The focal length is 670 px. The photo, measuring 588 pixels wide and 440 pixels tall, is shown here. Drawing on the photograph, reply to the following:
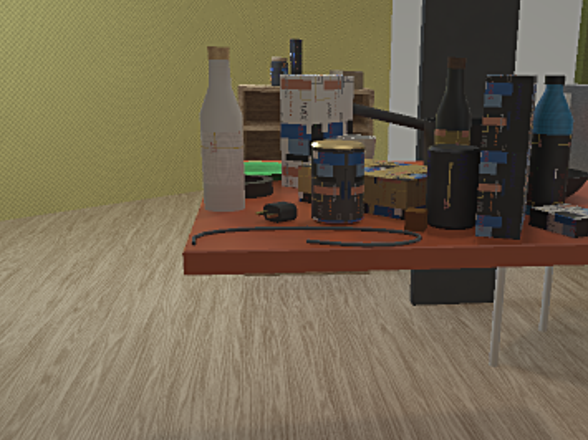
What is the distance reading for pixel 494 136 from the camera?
32.76 inches

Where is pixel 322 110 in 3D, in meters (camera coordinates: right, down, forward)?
(0.053, -0.194, 1.206)

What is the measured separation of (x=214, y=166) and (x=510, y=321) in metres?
1.681

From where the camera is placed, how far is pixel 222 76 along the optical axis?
3.249ft

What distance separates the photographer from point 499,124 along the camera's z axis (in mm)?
827

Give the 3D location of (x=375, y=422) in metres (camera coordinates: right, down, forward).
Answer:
(0.209, 0.521, 1.684)

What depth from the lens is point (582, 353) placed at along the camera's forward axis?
2.061 metres

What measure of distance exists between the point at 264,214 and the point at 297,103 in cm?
30.8

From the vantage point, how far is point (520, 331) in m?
2.255

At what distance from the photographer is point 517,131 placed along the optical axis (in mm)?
820

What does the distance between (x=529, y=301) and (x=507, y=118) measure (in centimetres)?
191.2

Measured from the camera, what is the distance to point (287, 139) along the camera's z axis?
1211 mm

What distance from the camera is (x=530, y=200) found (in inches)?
38.99

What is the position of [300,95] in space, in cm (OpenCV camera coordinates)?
(1.6, -21.4, 118.0)

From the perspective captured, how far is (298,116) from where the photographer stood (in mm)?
1190

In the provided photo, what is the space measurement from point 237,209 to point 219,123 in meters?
0.127
